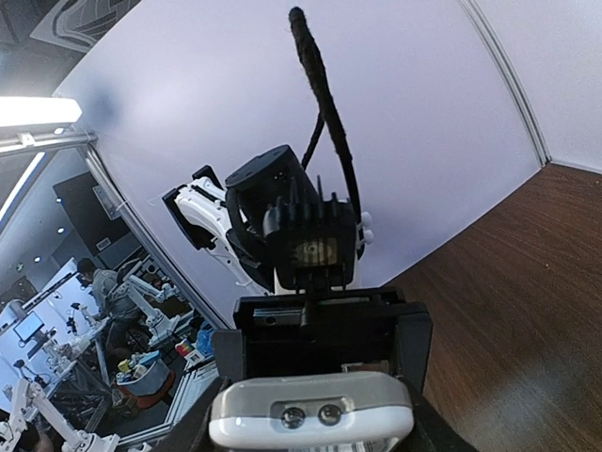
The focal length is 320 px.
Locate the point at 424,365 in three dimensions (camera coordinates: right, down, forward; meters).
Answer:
(0.057, 0.068, 0.136)

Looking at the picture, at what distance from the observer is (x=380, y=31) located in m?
0.639

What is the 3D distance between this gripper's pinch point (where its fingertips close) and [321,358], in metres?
0.083

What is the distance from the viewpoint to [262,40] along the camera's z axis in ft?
2.103

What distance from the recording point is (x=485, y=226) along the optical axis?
2.193 feet

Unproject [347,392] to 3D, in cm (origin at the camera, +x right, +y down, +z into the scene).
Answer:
(1.0, 4.0, 6.9)

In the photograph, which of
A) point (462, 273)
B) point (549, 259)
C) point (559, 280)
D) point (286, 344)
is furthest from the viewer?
point (462, 273)

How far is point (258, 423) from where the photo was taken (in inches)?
2.49

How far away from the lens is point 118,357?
2929 millimetres

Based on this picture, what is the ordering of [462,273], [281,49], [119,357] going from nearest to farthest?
1. [462,273]
2. [281,49]
3. [119,357]

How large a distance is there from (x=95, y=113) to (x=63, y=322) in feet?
11.257

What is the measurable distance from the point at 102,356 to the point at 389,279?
11.371 ft

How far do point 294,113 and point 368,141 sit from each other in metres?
0.179

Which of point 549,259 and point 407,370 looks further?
point 549,259

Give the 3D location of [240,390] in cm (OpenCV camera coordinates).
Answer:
(-1.6, 4.0, 6.9)

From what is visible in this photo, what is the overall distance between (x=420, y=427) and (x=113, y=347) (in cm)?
383.4

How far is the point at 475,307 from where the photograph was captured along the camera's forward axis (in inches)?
19.59

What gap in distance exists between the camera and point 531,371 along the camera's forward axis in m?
0.324

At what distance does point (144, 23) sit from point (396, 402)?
87.3 cm

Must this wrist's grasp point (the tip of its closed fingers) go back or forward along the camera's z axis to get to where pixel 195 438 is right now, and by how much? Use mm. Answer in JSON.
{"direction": "back", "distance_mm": 32}

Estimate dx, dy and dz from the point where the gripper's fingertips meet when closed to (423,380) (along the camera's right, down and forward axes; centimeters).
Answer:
(5.5, 2.1, 4.2)

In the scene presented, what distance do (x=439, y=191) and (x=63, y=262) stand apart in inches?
192.38

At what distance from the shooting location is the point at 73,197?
72.3 cm

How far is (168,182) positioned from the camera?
0.721 m

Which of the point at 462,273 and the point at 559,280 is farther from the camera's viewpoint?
the point at 462,273

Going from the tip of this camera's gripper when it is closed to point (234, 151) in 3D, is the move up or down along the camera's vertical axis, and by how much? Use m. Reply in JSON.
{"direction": "up", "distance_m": 0.222}

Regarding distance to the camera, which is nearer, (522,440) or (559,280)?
(522,440)
